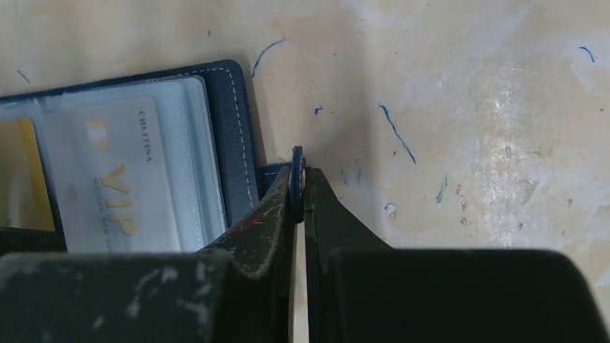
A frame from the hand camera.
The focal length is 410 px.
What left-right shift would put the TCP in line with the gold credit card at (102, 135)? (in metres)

0.077 m left

